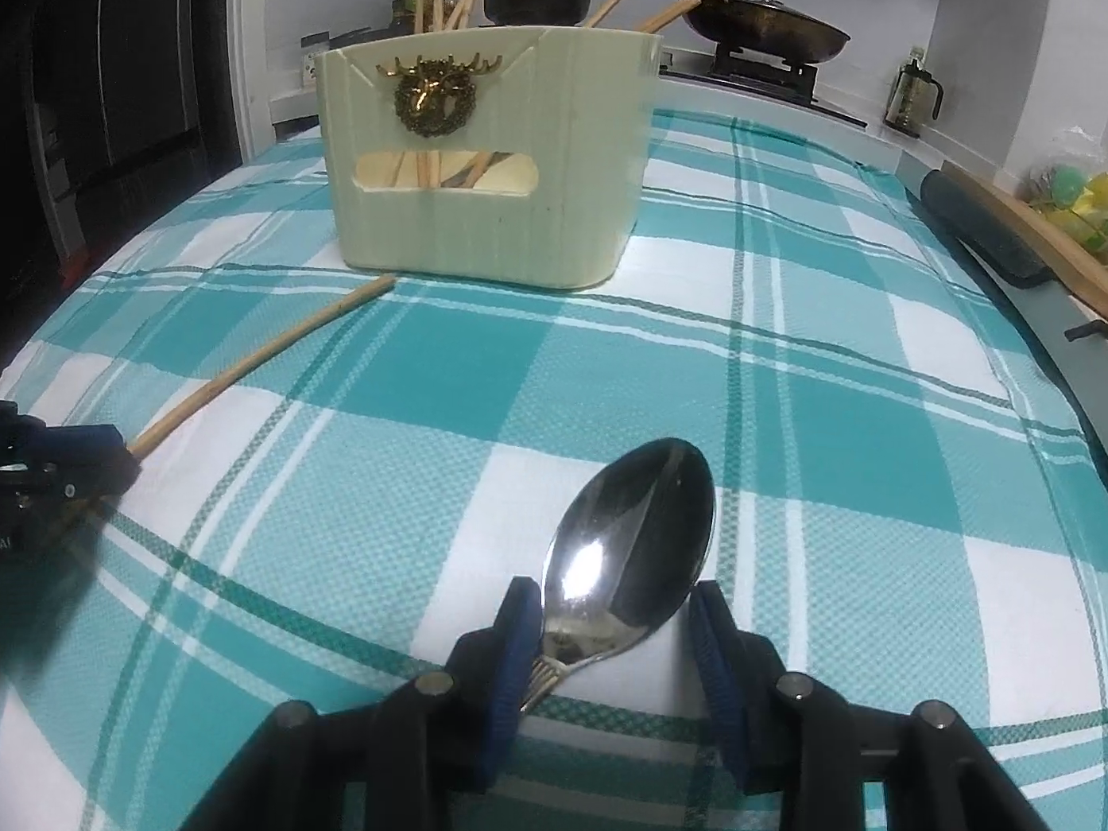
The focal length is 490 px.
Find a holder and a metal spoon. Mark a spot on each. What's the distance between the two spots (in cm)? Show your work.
Holder: at (478, 149), depth: about 16.9 cm
Metal spoon: at (629, 539), depth: about 11.5 cm
Offset in the image plane: about 16.1 cm
Depth offset = 16.9 - 11.5 = 5.4 cm
Distance = sqrt(offset in the image plane^2 + depth offset^2) = sqrt(16.1^2 + 5.4^2) = 17.0 cm
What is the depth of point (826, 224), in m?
0.328
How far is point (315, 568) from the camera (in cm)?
12.2
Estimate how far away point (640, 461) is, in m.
0.126
